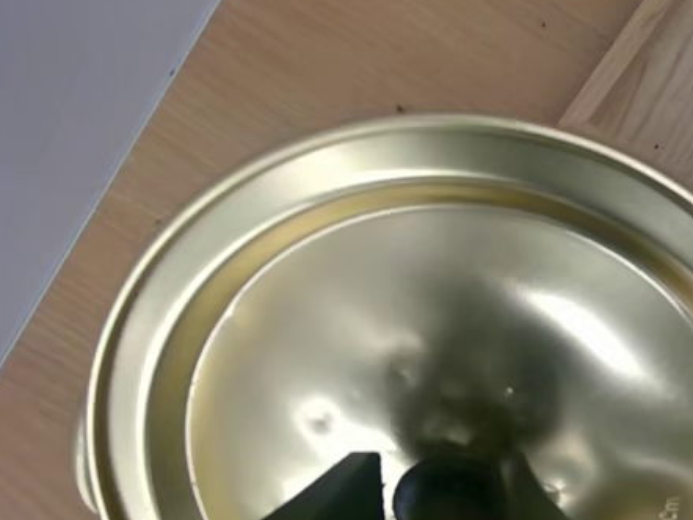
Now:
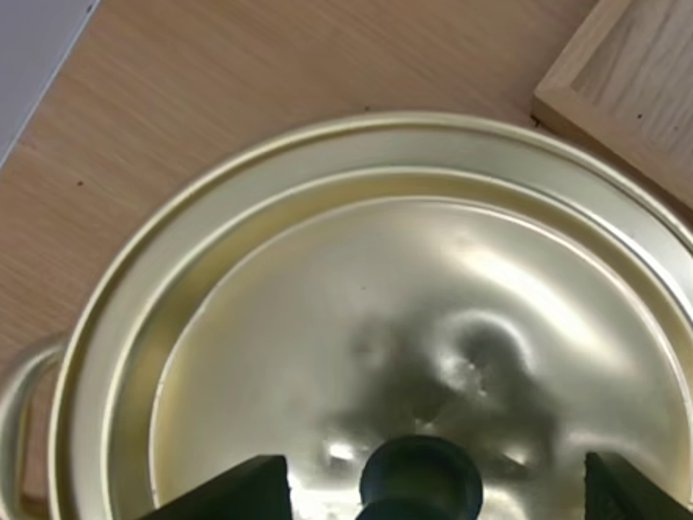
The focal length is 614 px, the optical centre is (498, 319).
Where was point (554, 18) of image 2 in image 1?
[575, 61]
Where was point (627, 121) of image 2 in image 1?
[645, 152]
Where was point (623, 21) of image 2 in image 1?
[638, 61]
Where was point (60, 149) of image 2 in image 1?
[143, 193]
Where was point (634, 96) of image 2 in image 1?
[650, 128]
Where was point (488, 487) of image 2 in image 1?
hidden
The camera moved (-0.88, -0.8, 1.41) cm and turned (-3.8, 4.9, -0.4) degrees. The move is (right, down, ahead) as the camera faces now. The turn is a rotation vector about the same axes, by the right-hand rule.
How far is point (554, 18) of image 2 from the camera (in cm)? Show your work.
In image 1: (575, 61)
Lens distortion: small
Without the rotation = (575, 61) rotated by (3.8, -4.9, 0.4) degrees = (526, 14)
Parallax in x = 526 − 554 = -28 px
Pixels from centre = 526 − 498 = 28 px
Depth = (focal length × move right − pixels from centre × move ahead) / parallax = (614 × (-0.88) − 28 × 1.41) / (-28) = (-540.32 − 39.48) / (-28) = -579.8 / (-28) = 20.7 cm
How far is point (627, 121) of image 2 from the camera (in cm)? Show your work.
In image 1: (645, 152)
Lens distortion: small
Without the rotation = (645, 152) rotated by (3.8, -4.9, 0.4) degrees = (594, 111)
Parallax in x = 594 − 627 = -33 px
Pixels from centre = 594 − 498 = 96 px
Depth = (focal length × move right − pixels from centre × move ahead) / parallax = (614 × (-0.88) − 96 × 1.41) / (-33) = (-540.32 − 135.36) / (-33) = -675.68 / (-33) = 20.5 cm
